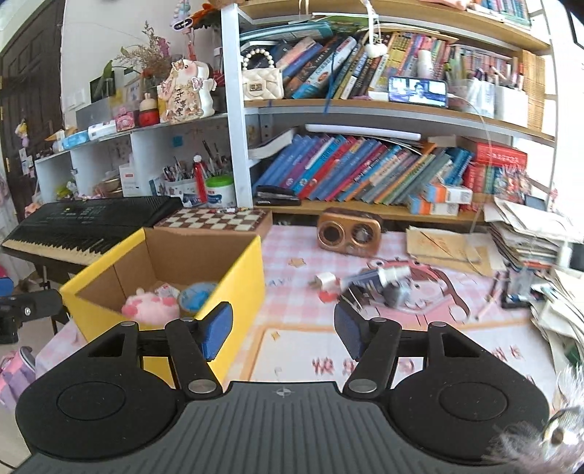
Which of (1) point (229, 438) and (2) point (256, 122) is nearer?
(1) point (229, 438)

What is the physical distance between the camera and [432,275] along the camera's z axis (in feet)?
1.58

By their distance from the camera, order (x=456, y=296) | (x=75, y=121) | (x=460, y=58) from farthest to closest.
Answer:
(x=75, y=121) > (x=460, y=58) > (x=456, y=296)

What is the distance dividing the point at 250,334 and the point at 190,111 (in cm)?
57.3

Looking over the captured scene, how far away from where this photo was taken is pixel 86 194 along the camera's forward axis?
0.97 metres

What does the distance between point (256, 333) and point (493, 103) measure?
2.470ft

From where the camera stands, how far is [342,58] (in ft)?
1.88

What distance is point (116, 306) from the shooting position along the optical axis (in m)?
0.40

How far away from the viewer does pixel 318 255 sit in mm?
581

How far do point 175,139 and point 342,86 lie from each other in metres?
0.70

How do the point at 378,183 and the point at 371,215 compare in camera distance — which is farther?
the point at 378,183

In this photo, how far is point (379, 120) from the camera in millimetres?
701

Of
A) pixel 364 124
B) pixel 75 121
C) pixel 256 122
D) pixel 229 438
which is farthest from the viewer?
pixel 75 121

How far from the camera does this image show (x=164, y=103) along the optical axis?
69.0cm

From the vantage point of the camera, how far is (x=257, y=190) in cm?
76.1

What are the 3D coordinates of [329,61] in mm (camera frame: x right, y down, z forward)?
(119, -451, 562)

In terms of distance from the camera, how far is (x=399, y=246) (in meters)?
0.59

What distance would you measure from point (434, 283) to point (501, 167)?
485 millimetres

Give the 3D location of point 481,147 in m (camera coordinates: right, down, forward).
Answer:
(0.584, -0.279, 0.603)

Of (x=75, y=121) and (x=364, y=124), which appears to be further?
(x=75, y=121)

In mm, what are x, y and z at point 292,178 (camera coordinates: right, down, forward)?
(32, -181, 759)

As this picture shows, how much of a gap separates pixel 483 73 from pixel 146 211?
3.280 ft

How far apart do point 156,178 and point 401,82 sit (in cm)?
86.4
